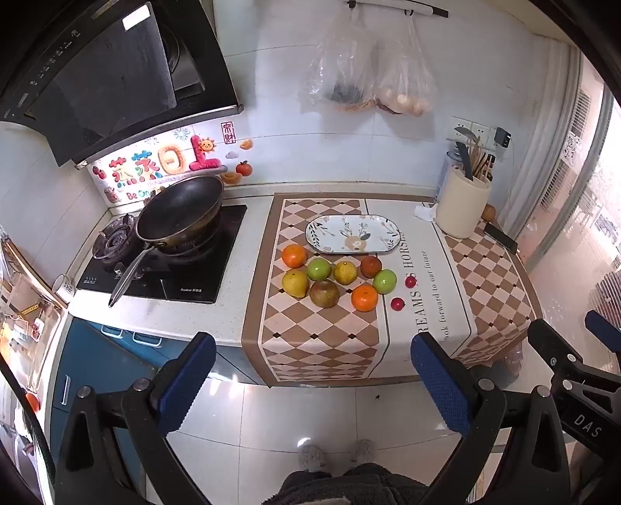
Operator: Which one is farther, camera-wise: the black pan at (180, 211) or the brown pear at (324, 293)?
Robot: That would be the black pan.
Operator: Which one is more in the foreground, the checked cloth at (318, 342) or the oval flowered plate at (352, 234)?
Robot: The checked cloth is closer.
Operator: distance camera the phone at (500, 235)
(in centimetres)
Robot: The camera is 66.8 centimetres from the phone at (500, 235).
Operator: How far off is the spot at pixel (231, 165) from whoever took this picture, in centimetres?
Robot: The spot at pixel (231, 165) sits about 75.4 centimetres away.
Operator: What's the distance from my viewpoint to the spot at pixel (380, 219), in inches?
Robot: About 27.5 inches.
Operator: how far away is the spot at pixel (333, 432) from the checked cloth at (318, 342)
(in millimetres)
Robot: About 801 millimetres, straight-line.
